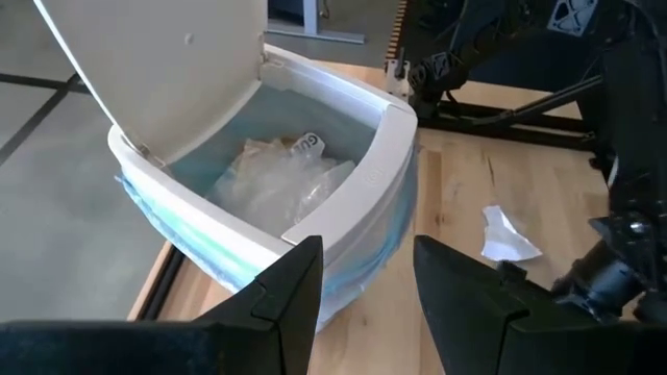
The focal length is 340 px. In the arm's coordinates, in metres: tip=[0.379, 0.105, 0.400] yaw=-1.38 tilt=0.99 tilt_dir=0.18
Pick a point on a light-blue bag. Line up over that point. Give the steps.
Light-blue bag: pixel (355, 269)
Going straight down, the gripper lands: below the image
Error right in the image ≈ 0.007 m
Error up in the image ≈ 0.057 m
Image right, in the arm's axes = (cos(yaw), sin(yaw)) = (cos(-1.38), sin(-1.38)) = (0.190, -0.982)
Image up, in the arm's axes = (-sin(yaw), cos(yaw)) = (0.982, 0.190)
Move = error right × image right + error up × image up = 0.007 × (0.190, -0.982) + 0.057 × (0.982, 0.190) = (0.057, 0.004) m
New position = tip + move = (0.379, 0.105) + (0.057, 0.004) = (0.436, 0.109) m
Distance to move = √(0.057² + 0.004²) = 0.057 m
Lined up before the move (within 0.02 m)? 0.057 ≥ 0.02, so no
